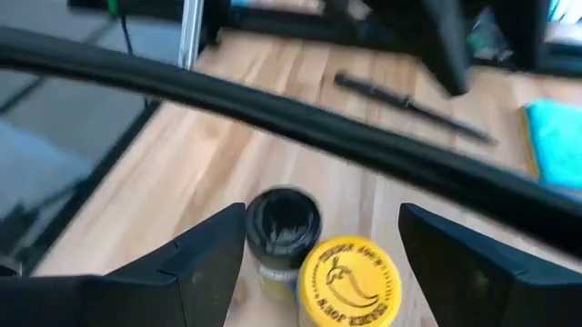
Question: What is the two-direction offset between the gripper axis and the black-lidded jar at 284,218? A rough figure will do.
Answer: Left 0.02 m and down 0.03 m.

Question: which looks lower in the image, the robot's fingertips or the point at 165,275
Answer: The point at 165,275.

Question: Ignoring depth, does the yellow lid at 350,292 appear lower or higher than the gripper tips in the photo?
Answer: Lower.

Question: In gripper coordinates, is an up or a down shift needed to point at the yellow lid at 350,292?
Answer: Down.

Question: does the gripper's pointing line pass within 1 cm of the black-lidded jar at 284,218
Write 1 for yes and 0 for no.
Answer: 0

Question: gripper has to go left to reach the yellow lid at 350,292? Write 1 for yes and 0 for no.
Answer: 0

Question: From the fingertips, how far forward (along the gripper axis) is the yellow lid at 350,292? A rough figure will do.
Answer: Approx. 0.01 m.

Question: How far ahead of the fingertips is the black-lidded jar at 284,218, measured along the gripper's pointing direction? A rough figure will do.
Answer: Approx. 0.05 m.

